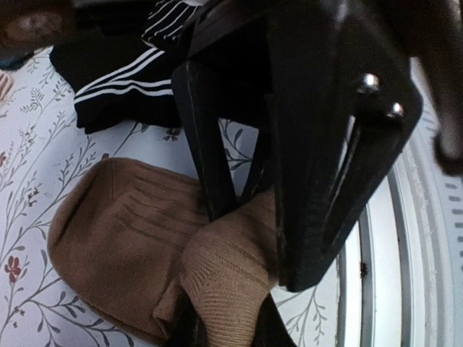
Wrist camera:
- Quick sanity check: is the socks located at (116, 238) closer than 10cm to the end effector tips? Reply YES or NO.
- YES
